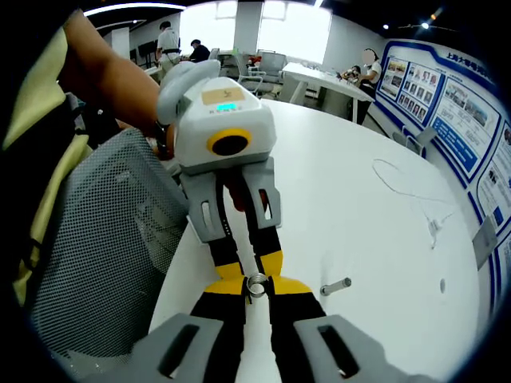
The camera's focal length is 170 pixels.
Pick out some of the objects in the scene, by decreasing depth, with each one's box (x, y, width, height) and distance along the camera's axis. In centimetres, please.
- gray office chair: [259, 52, 28, 32]; 236.6 cm
- gray office chair: [235, 53, 39, 41]; 201.4 cm
- white desk: [283, 62, 91, 60]; 150.7 cm
- metal bolt: [320, 278, 31, 18]; 18.7 cm

